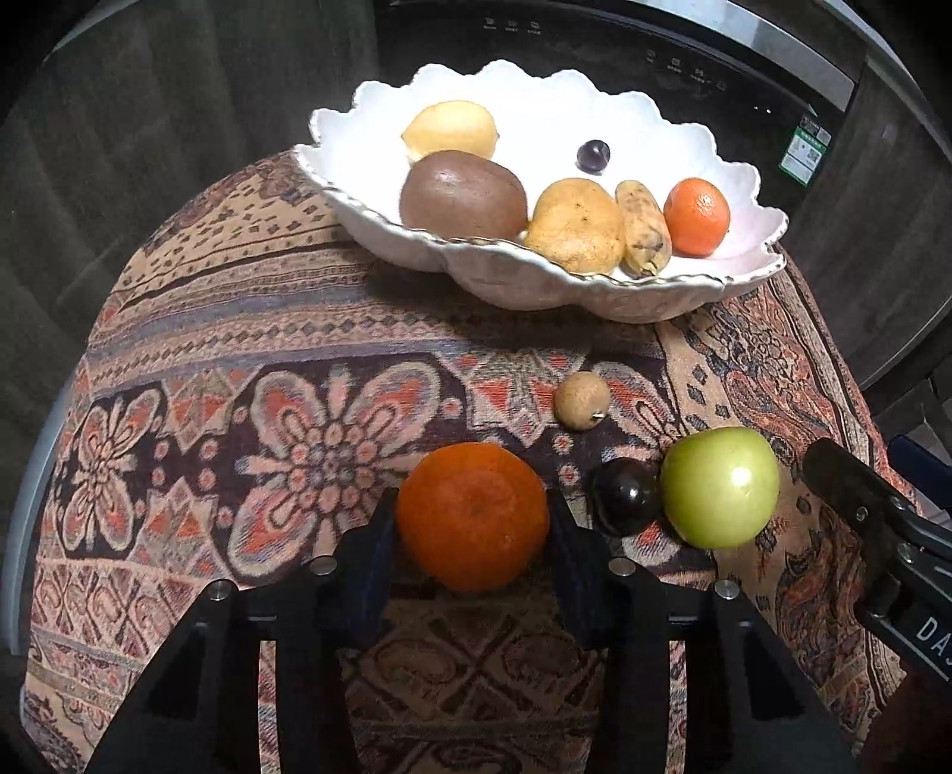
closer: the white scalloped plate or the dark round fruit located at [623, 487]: The dark round fruit
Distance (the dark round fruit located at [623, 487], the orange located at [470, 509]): 5.6 cm
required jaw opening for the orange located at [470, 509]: 4.2 cm
